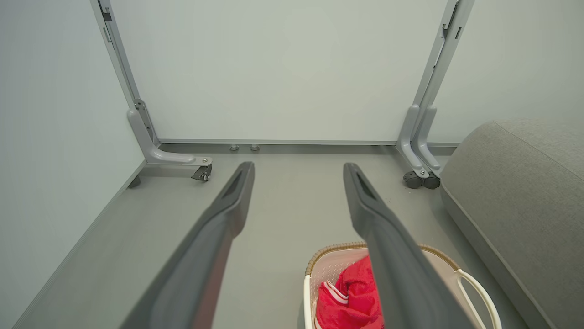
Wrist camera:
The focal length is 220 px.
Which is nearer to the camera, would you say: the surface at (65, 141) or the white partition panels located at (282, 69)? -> surface at (65, 141)
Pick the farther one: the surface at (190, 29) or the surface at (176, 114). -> surface at (176, 114)
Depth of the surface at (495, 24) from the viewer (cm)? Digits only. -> 65.8
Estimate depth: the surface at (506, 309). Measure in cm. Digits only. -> 47.9
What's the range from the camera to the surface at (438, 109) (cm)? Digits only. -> 82.0
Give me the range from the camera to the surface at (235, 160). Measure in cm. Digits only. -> 87.3
